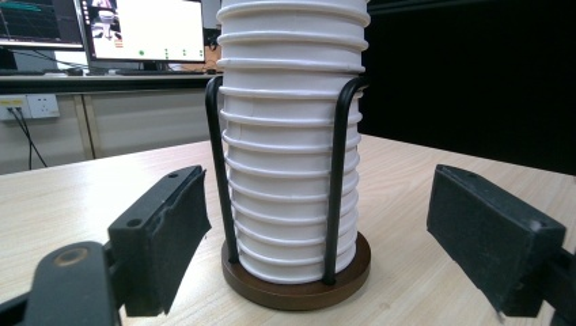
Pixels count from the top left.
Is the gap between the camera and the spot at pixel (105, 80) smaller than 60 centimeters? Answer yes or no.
no
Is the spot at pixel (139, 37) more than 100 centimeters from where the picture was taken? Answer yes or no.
yes
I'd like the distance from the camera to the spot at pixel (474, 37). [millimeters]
approx. 657 millimeters
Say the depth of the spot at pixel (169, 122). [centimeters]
approx. 146 centimeters
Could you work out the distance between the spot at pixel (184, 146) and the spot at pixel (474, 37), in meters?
approx. 0.67 meters
